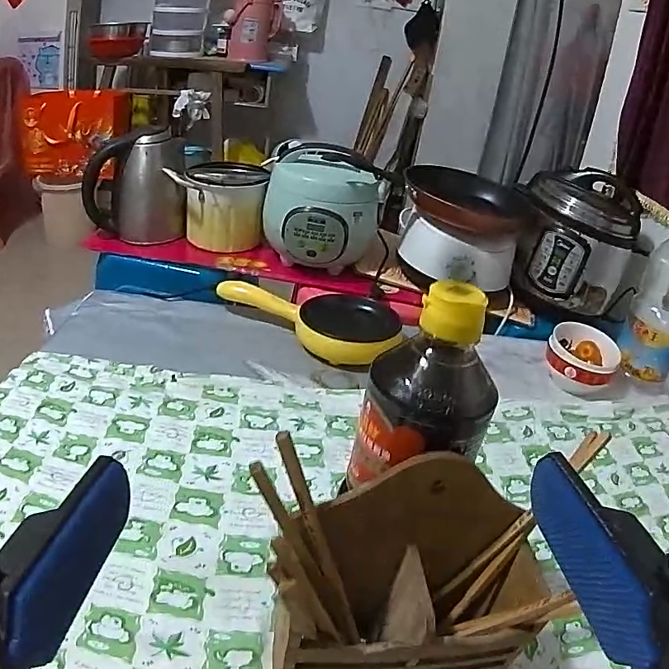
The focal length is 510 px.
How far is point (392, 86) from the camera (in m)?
2.141
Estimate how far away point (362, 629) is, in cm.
28.5
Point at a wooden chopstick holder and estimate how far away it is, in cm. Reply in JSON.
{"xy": [405, 624], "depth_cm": 23.1}
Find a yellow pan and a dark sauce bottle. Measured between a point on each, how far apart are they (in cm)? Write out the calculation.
Yellow pan: pixel (343, 327), depth ≈ 69.1 cm
Dark sauce bottle: pixel (429, 385), depth ≈ 25.4 cm
Offset across the image ≈ 4.2 cm
Depth offset = 69.1 - 25.4 = 43.7 cm
Total distance = √(offset across the image² + depth offset²) = √(4.2² + 43.7²) = 43.9 cm
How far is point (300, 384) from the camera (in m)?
0.623
